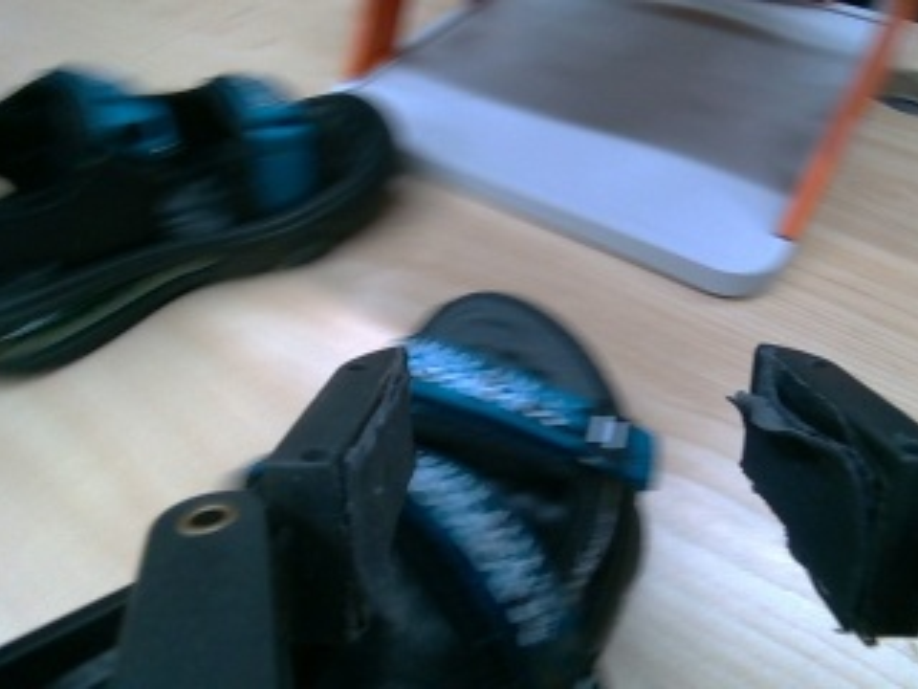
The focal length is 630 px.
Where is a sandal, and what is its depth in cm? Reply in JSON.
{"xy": [196, 188], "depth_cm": 23.8}
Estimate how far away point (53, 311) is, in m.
0.219
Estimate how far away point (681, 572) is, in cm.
18.3
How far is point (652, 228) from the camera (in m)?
0.256
